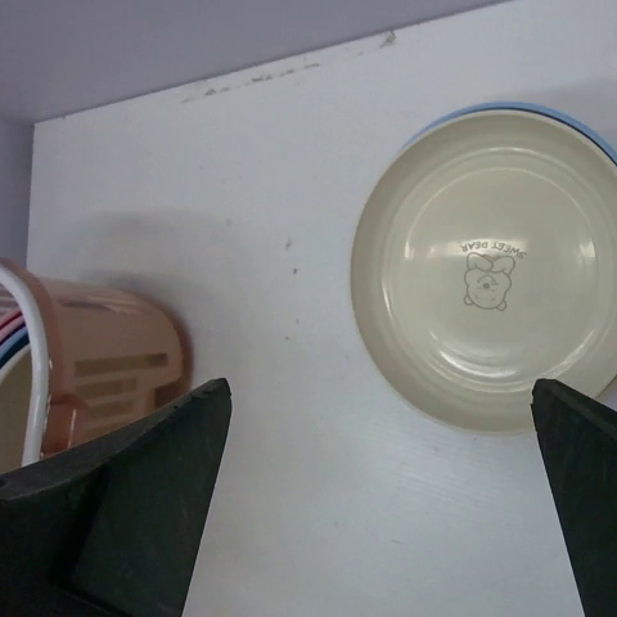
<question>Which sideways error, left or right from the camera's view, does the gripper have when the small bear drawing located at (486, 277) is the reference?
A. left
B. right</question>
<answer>A</answer>
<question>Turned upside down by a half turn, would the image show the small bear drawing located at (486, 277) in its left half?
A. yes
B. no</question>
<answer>A</answer>
